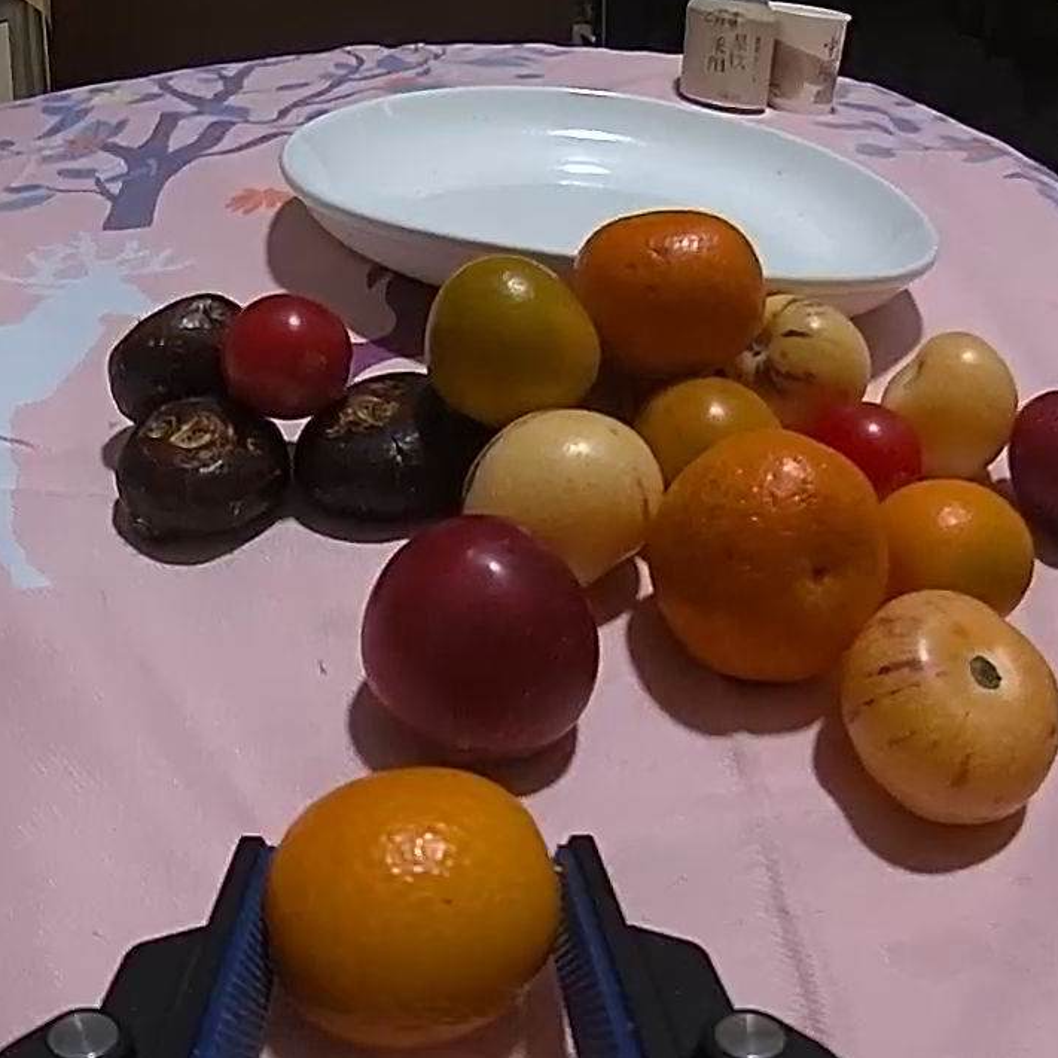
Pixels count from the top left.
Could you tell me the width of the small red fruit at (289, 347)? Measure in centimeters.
2.9 cm
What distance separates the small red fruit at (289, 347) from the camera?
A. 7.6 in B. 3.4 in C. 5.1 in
A
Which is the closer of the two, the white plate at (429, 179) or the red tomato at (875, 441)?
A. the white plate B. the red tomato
B
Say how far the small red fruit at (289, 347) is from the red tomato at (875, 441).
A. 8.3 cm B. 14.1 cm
B
